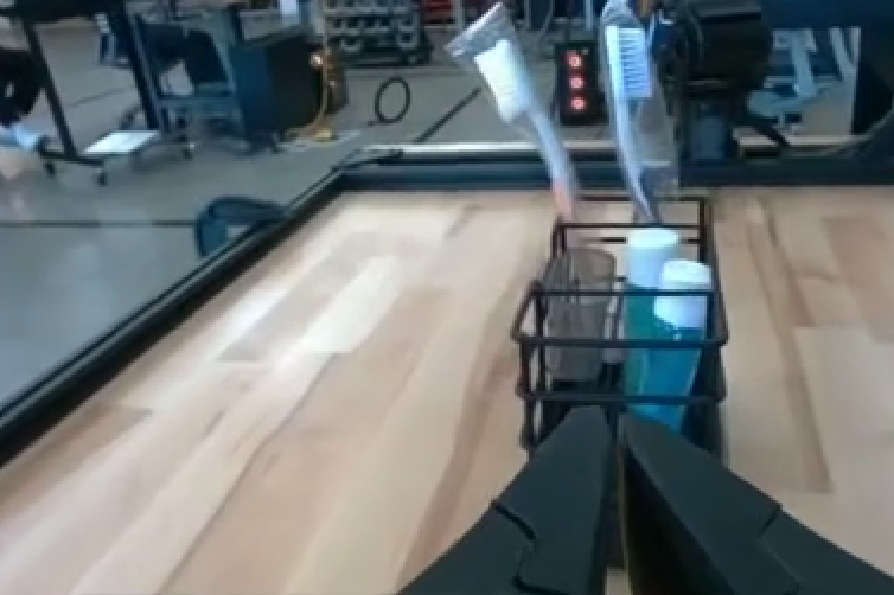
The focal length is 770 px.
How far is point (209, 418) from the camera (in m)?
0.41
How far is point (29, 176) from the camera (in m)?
3.51
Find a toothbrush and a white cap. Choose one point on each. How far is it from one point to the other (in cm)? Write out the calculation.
Toothbrush: at (499, 62), depth ≈ 31.7 cm
White cap: at (653, 245), depth ≈ 33.3 cm
Offset in the image plane ≈ 9.9 cm
Depth offset = 33.3 - 31.7 = 1.6 cm
Distance = √(offset in the image plane² + depth offset²) = √(9.9² + 1.6²) = 10.0 cm
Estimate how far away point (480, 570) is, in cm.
6.2
